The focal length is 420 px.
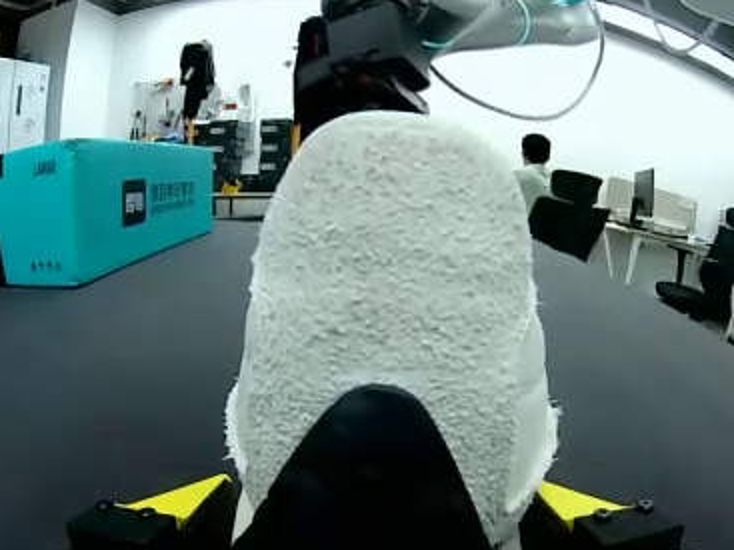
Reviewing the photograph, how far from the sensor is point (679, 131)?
9.499 feet

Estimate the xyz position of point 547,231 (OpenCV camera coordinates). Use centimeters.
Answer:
(89.7, -23.8, 198.2)

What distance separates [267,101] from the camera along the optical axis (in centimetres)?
304.8

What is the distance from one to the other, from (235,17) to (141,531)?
3781mm

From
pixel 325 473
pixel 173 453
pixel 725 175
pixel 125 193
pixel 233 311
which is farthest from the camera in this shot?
pixel 725 175

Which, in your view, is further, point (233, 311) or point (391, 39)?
point (233, 311)

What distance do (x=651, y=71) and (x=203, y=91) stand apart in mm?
3587

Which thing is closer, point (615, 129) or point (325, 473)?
point (325, 473)

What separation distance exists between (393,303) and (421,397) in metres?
0.018

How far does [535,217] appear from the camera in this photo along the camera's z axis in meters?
1.991

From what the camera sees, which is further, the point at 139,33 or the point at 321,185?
the point at 139,33

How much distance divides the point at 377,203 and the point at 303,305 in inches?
0.92

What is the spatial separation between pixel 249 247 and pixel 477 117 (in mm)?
2813

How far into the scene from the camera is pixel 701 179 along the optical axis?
297.2 centimetres

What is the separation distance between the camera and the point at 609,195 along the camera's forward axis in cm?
303.5

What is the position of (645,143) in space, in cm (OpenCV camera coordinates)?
(236.4, -121.8, 295.4)

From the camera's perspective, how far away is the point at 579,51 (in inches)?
111.62

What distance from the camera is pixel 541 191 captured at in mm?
2071

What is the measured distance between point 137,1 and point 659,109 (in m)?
4.693

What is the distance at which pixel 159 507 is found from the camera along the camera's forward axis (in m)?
0.076

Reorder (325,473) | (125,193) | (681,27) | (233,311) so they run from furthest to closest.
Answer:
(681,27), (125,193), (233,311), (325,473)

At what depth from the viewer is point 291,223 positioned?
0.079 m

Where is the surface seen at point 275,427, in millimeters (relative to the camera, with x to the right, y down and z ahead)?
(-18, 29, 76)
